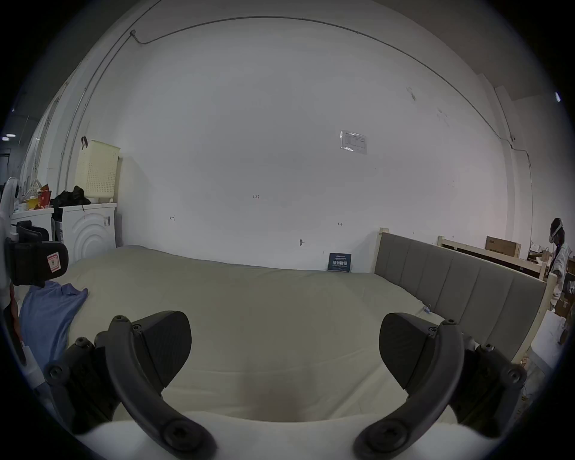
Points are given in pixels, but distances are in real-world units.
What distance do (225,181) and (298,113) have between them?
0.728 meters

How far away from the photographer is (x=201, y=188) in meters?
1.081

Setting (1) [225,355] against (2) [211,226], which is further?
(2) [211,226]

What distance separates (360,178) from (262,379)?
4.188 ft

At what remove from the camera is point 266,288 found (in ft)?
2.573

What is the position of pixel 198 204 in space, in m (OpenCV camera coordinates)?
(-0.634, -0.187, 1.092)

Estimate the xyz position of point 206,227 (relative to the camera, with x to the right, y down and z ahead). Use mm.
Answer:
(-574, -24, 1114)

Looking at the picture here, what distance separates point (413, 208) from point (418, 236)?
26.5 centimetres

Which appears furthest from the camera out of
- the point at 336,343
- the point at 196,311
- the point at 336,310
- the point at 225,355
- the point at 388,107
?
the point at 388,107

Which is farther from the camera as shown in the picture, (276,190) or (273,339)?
(276,190)

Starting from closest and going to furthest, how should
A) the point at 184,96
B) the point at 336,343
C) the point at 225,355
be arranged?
1. the point at 225,355
2. the point at 336,343
3. the point at 184,96

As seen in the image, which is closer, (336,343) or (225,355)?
(225,355)

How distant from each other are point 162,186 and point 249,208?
2.404 feet

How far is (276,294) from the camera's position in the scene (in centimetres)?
73.6

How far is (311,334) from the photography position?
48.5 cm

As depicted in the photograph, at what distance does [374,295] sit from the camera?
74.5cm

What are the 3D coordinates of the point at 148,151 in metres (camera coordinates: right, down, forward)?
(-1.155, -0.653, 1.003)

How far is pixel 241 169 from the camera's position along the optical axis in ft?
3.567

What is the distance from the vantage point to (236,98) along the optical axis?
1.008 m

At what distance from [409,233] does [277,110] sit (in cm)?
146.1

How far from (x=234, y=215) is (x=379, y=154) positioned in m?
1.205

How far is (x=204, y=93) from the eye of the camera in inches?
38.40

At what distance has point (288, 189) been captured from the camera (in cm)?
112.5
